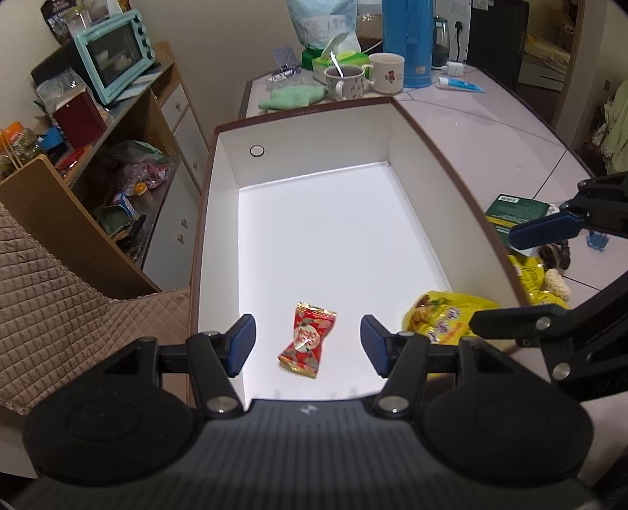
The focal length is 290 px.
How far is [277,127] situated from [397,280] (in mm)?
248

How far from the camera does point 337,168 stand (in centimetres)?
43.4

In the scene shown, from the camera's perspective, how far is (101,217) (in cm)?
79.4

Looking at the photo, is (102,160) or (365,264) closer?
(365,264)

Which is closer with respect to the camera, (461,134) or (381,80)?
(461,134)

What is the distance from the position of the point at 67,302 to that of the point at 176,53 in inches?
43.07

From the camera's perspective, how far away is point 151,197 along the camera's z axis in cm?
92.5

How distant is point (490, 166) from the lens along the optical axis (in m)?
0.416

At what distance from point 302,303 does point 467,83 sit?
2.328 feet

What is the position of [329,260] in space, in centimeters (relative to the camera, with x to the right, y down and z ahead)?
(2.5, 1.3, 34.4)

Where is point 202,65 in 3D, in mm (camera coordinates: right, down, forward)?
(-477, -830, 1063)

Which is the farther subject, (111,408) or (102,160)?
(102,160)

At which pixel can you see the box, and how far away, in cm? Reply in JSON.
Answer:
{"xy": [306, 114], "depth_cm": 35.5}

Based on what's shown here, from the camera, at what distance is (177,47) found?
3.154 feet

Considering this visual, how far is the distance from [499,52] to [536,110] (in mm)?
1856

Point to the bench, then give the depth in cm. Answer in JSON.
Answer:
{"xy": [491, 130], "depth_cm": 48.0}

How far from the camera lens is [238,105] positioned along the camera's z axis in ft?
4.124

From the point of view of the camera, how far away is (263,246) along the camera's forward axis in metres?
0.367

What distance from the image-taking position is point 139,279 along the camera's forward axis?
2.511 ft
